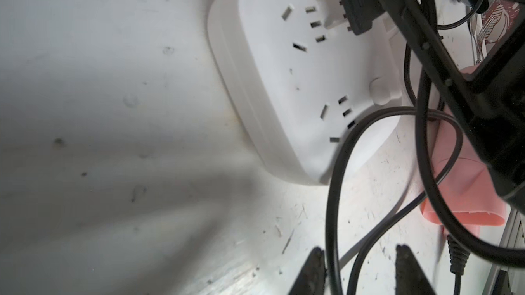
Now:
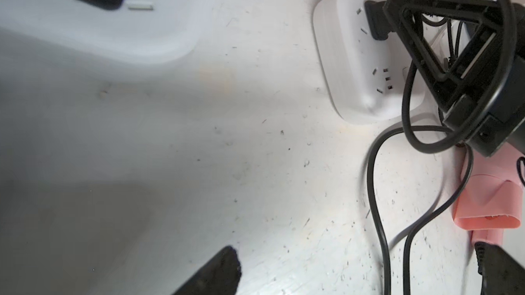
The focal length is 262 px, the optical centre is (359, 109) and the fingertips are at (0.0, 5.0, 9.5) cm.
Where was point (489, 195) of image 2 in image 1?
[466, 183]
